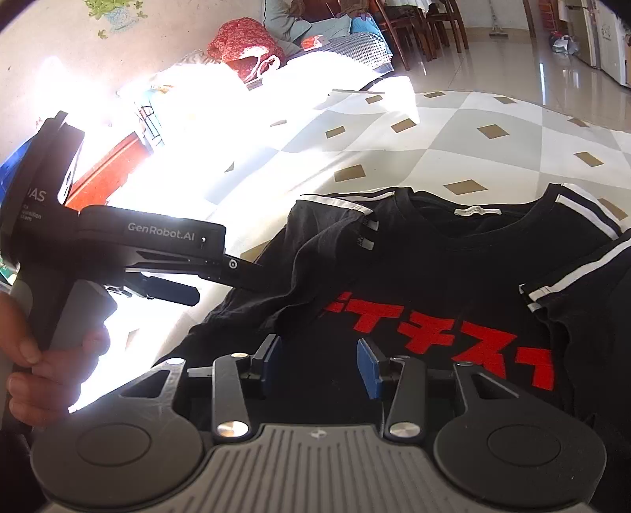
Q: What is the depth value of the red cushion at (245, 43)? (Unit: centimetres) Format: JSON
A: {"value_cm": 105.9}
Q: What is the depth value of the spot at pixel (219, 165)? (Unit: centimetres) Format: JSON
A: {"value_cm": 60.8}
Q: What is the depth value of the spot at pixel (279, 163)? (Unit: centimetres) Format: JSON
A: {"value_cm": 55.9}
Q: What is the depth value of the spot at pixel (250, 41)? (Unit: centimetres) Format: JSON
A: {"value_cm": 106.8}
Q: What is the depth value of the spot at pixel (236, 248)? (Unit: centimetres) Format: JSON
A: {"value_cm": 36.0}
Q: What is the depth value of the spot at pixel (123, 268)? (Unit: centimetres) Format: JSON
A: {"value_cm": 15.0}
